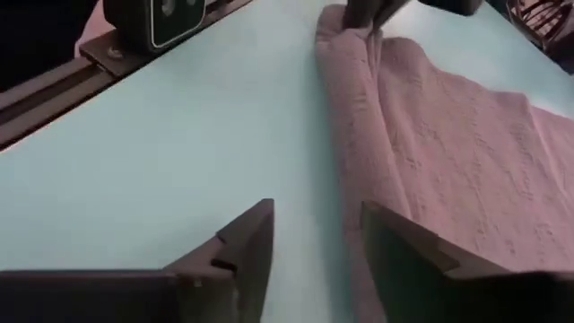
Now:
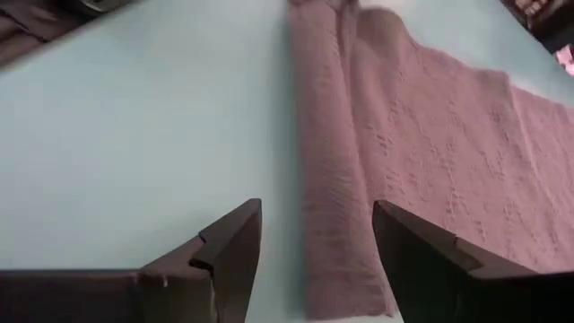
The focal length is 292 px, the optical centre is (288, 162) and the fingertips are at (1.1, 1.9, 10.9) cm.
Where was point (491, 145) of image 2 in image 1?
[516, 165]
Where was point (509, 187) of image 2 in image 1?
[538, 206]
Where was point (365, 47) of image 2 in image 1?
[388, 73]
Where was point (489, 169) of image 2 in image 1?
[515, 188]
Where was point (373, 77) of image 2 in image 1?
[399, 102]
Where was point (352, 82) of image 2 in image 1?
[381, 107]
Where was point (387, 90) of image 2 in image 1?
[412, 113]
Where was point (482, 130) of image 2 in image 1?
[505, 150]
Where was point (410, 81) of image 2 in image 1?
[433, 104]
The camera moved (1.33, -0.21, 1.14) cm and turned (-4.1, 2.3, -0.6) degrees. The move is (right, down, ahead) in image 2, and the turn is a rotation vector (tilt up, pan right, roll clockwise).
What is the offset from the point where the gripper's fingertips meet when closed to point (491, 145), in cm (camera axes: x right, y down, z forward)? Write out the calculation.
In image 1: (516, 165)
Lens distortion: small
With the camera's turn undone = (516, 165) rotated by (4.1, -2.3, 0.6) degrees = (498, 147)
Parallax in x = 498 - 491 = 7 px, too small to triangulate
Depth by eye ≈ 26.1 cm
Right of the camera ≈ 18.5 cm
Down from the camera ≈ -1.5 cm
From the fingertips = (right, down, depth) - fingertips = (18.5, -1.5, 26.1) - (1.1, 1.9, 10.9) = (17.4, -3.4, 15.2) cm
Between the fingers? no
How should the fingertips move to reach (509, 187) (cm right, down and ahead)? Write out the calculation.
In image 1: (538, 206)
Lens distortion: small
With the camera's turn undone = (538, 206) rotated by (4.1, -2.3, 0.6) degrees = (516, 186)
Parallax in x = 516 - 509 = 7 px, too small to triangulate
Depth by eye ≈ 25.0 cm
Right of the camera ≈ 19.3 cm
Down from the camera ≈ 2.1 cm
From the fingertips = (right, down, depth) - fingertips = (19.3, 2.1, 25.0) - (1.1, 1.9, 10.9) = (18.2, 0.2, 14.1) cm
Between the fingers? no
